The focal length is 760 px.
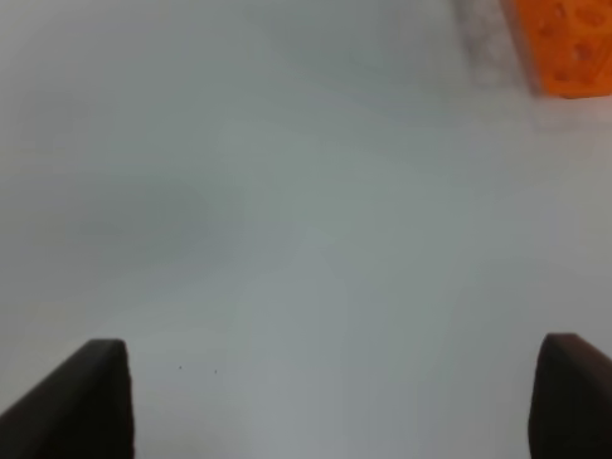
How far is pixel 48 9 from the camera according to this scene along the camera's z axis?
1.526 feet

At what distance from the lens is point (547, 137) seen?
43.3cm

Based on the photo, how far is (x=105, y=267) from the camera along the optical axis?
0.382 meters

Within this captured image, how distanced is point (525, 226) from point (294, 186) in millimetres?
125

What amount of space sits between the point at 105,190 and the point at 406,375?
0.182 metres

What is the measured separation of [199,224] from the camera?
396 mm

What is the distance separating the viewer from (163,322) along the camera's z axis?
366mm

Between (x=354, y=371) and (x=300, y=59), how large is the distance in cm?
19.4

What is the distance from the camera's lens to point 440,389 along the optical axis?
35.7 cm

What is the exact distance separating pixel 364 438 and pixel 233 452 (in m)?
0.058

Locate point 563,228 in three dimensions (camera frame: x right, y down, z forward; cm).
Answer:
(13.5, -0.1, 40.2)

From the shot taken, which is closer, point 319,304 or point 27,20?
point 319,304

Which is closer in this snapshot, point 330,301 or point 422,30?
point 330,301

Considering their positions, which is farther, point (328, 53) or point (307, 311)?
point (328, 53)

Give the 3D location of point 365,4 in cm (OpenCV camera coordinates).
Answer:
(3.8, -14.4, 48.5)

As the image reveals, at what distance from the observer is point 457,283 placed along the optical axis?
0.384m

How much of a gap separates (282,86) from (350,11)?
0.078 m

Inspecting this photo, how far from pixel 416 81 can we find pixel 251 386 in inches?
8.16

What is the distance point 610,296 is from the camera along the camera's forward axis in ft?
1.257

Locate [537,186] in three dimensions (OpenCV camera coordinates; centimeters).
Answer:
(12.6, -2.3, 41.5)

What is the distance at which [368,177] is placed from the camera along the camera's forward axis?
1.367 feet
